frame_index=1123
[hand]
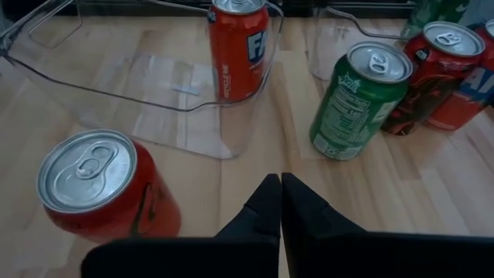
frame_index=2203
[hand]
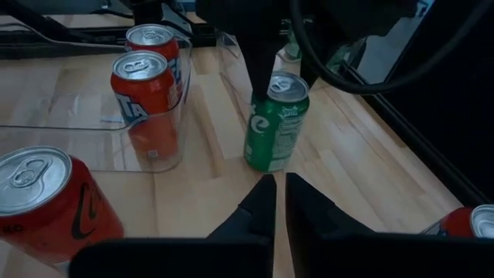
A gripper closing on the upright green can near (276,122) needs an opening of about 5.9 cm.
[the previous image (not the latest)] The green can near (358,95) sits 21.6 cm from the camera.
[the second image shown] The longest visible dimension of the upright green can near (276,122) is 13.1 cm.
